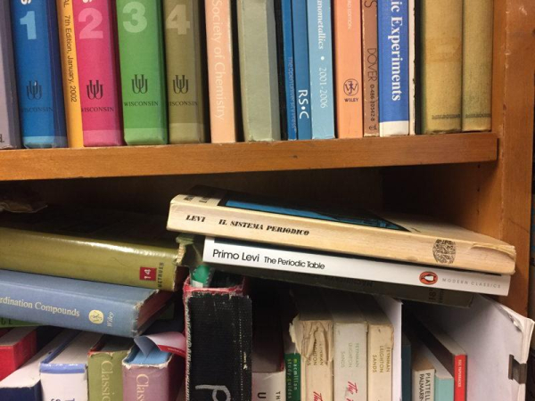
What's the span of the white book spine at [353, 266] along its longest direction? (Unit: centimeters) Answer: 19.3
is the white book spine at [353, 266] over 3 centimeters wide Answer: Nope
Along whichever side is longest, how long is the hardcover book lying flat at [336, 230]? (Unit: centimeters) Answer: 22.0
